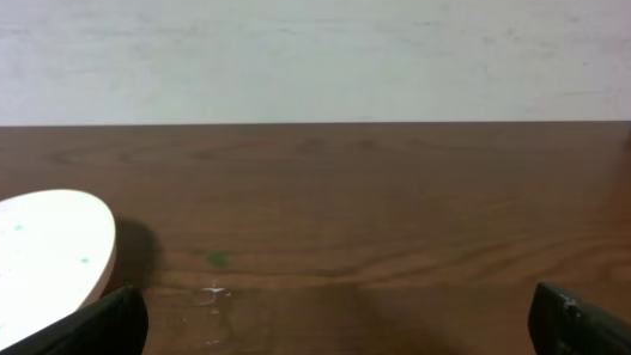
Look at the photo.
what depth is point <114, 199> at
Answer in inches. roughly 17.3 in
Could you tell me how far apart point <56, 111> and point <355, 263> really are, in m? roughly 0.518 m
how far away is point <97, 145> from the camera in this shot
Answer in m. roughly 0.550 m
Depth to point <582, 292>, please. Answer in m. roughly 0.317 m
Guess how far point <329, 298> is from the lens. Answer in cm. roughly 31.6 cm
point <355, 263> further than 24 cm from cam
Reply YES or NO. YES
